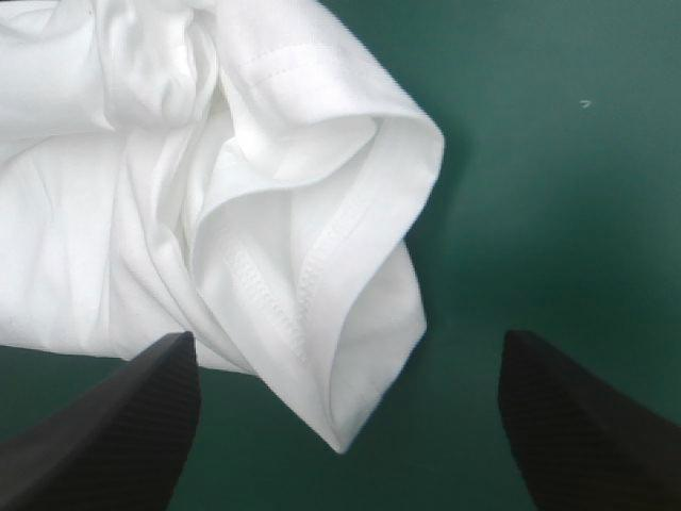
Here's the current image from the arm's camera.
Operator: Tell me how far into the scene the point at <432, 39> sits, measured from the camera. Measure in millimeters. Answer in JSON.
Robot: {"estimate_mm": 184}
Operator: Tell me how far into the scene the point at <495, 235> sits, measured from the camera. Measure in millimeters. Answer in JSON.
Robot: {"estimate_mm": 178}
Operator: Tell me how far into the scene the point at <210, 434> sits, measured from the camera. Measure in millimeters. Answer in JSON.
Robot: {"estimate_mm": 235}
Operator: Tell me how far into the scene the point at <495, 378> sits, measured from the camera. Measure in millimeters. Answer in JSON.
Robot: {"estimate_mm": 180}
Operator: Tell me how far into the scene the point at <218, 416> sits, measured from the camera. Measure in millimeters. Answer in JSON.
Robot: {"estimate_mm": 232}
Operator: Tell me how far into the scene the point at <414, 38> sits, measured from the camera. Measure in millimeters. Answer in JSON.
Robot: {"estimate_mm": 187}
